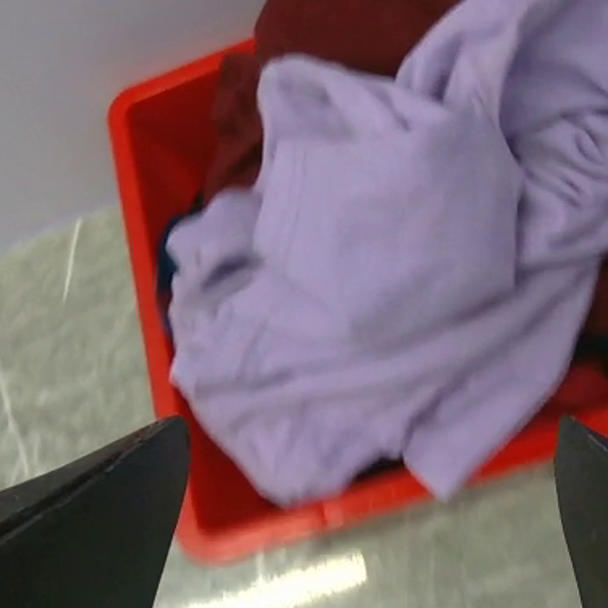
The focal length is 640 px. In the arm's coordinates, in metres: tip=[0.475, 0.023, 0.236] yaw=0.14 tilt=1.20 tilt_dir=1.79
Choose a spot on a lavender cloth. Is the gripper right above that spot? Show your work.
Lavender cloth: at (380, 303)
Going straight down, the gripper lands at: (451, 498)
Offset right in the image ≈ -0.019 m
Offset up in the image ≈ 0.071 m
Image right, in the arm's axes = (cos(yaw), sin(yaw)) = (cos(0.14), sin(0.14)) = (0.990, 0.140)
Image up, in the arm's axes = (-sin(yaw), cos(yaw)) = (-0.140, 0.990)
Move = offset right · image right + offset up · image up = -0.019 · (0.990, 0.140) + 0.071 · (-0.140, 0.990) = (-0.029, 0.068) m
Goal = tip + move = (0.475, 0.023) + (-0.029, 0.068) = (0.446, 0.091) m
Distance to move = √((-0.029)² + 0.068²) = 0.074 m
Lined up (within 0.02 m)? 0.074 ≥ 0.02, so no
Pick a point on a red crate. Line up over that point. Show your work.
Red crate: at (160, 133)
Going straight down, the gripper lands at: (451, 498)
Offset right in the image ≈ -0.180 m
Offset up in the image ≈ 0.232 m
Image right, in the arm's axes = (cos(yaw), sin(yaw)) = (cos(0.14), sin(0.14)) = (0.990, 0.140)
Image up, in the arm's axes = (-sin(yaw), cos(yaw)) = (-0.140, 0.990)
Move = offset right · image right + offset up · image up = -0.180 · (0.990, 0.140) + 0.232 · (-0.140, 0.990) = (-0.211, 0.204) m
Goal = tip + move = (0.475, 0.023) + (-0.211, 0.204) = (0.264, 0.227) m
Distance to move = √((-0.211)² + 0.204²) = 0.293 m
Lined up before moving (within 0.02 m)? 0.293 ≥ 0.02, so no
